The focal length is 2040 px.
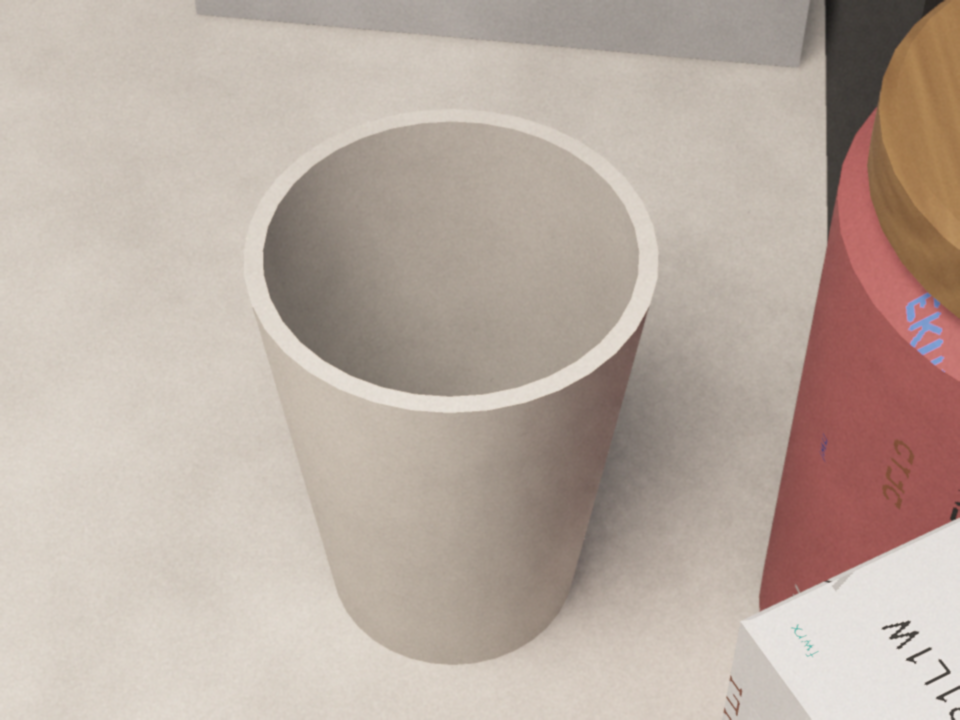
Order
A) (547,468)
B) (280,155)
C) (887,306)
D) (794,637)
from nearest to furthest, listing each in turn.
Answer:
(794,637) < (887,306) < (547,468) < (280,155)

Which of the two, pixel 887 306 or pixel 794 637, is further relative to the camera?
pixel 887 306

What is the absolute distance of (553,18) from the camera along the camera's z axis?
1.563ft

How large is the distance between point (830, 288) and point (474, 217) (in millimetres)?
77

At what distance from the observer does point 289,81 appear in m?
0.475

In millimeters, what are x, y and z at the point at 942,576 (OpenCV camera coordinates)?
(48, 22, 212)

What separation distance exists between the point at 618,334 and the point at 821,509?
44 millimetres

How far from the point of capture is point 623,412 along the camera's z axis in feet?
1.352

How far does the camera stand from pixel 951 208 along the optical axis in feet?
0.878

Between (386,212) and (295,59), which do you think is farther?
(295,59)

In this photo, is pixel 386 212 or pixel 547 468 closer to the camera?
pixel 547 468

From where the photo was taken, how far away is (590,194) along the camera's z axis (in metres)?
0.338

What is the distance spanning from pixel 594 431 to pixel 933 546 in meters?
0.116

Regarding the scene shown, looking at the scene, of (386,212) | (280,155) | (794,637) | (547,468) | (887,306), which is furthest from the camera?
(280,155)

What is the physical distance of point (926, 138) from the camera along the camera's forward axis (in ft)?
0.906

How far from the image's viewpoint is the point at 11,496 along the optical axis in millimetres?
398

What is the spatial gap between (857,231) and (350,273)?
0.101m

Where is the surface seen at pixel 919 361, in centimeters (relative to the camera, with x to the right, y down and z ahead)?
(6.0, 0.0, 27.9)

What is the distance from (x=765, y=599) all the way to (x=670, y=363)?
7.0 centimetres

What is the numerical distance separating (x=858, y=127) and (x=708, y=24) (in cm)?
8.0

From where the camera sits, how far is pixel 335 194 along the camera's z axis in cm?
34.3

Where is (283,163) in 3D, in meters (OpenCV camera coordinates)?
(-0.044, -0.044, 0.458)

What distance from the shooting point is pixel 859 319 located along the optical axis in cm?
29.0
